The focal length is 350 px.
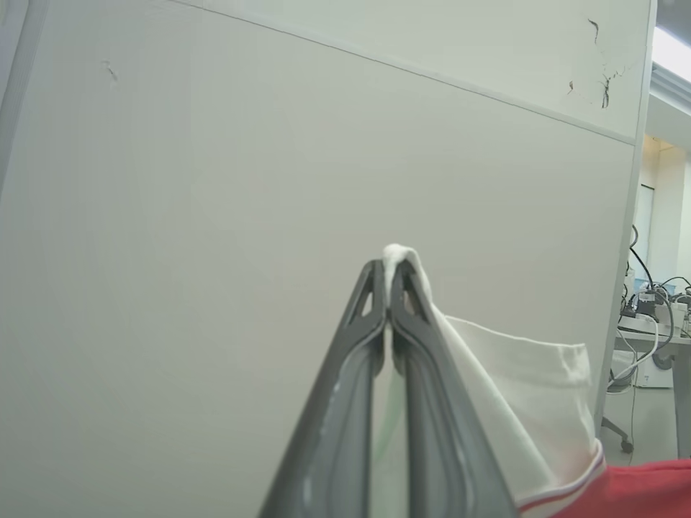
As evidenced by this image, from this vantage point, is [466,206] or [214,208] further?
[466,206]

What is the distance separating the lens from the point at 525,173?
21.70 inches

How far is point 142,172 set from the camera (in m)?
0.438

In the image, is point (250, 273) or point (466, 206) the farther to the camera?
point (466, 206)

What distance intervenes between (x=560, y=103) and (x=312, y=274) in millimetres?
503

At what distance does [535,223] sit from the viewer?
56.9 cm

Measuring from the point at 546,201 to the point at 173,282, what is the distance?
0.588 metres

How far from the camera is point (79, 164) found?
43.4 cm

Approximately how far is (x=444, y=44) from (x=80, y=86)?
481 millimetres

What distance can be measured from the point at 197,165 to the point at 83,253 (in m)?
0.181

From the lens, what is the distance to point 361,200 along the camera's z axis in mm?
496

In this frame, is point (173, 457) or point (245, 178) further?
point (173, 457)

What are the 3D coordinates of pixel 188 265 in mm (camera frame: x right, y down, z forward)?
(-205, 7, 474)

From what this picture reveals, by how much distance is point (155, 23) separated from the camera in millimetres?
419

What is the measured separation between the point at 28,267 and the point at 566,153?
32.01 inches

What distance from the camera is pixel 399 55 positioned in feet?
1.604

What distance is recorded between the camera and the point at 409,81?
1.627ft

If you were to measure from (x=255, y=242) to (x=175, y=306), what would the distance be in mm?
138

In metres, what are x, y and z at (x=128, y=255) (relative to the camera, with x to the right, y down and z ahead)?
(-0.275, -0.005, 0.463)

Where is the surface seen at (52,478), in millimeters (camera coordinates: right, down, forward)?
(-394, 296, 486)

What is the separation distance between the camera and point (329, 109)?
474mm
